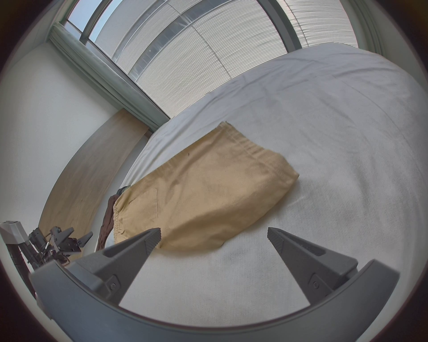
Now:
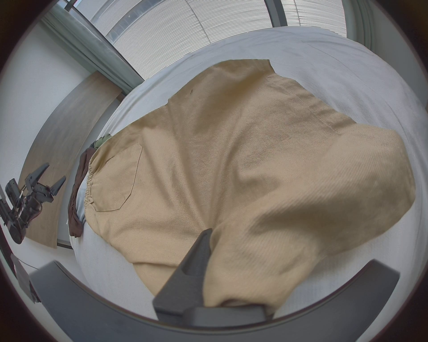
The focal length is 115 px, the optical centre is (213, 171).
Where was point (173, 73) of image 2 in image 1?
[197, 122]
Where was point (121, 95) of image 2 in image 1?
[148, 132]
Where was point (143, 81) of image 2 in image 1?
[168, 119]
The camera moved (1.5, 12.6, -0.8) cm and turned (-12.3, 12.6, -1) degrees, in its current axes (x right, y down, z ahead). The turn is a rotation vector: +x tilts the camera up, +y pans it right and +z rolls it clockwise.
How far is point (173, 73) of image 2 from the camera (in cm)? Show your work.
Same point in image 1: (197, 122)
Lens distortion: too large to triangulate
Estimated depth: about 39.6 cm
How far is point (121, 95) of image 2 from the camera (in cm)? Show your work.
Same point in image 1: (148, 132)
Lens distortion: too large to triangulate
Estimated depth: about 87.9 cm
